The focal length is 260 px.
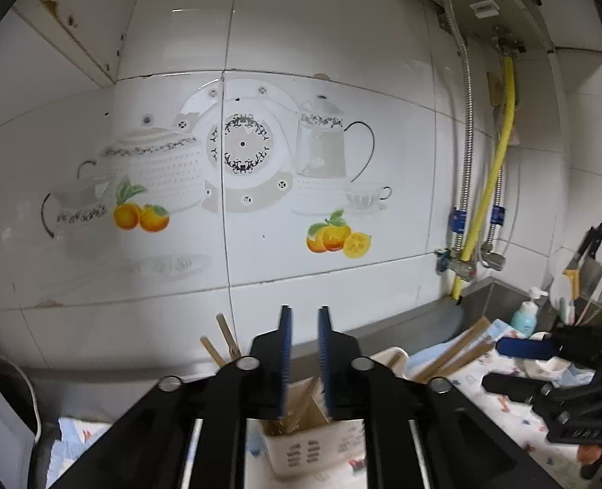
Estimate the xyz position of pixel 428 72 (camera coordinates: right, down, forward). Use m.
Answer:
(0.212, -0.289, 0.316)

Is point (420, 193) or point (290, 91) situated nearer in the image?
point (290, 91)

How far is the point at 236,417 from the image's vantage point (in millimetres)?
55

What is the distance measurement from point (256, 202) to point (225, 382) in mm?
230

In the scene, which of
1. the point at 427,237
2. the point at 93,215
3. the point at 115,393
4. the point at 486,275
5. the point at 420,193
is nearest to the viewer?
the point at 93,215

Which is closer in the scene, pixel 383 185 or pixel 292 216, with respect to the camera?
pixel 292 216

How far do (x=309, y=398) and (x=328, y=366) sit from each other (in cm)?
22.3

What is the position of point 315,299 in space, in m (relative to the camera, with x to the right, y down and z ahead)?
(0.020, 0.076, 0.348)

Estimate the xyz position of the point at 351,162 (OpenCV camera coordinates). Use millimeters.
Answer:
(64, -105, 310)

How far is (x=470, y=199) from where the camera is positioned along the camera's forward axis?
1.403 feet

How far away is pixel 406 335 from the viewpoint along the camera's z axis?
42.0 centimetres

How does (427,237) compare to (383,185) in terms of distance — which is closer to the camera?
(383,185)

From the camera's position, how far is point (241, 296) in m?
0.303

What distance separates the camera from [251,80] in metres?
0.236

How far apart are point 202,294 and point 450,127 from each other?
0.474 meters

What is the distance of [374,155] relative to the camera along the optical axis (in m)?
0.320

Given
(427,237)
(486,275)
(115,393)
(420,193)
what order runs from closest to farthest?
(115,393) < (420,193) < (427,237) < (486,275)

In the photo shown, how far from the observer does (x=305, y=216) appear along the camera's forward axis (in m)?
0.307

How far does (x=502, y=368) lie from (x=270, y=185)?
1.872 feet

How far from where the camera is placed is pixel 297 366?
338mm

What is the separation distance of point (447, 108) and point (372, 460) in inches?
19.16

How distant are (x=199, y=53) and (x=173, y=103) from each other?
0.066 metres

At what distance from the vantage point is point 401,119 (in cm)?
32.0
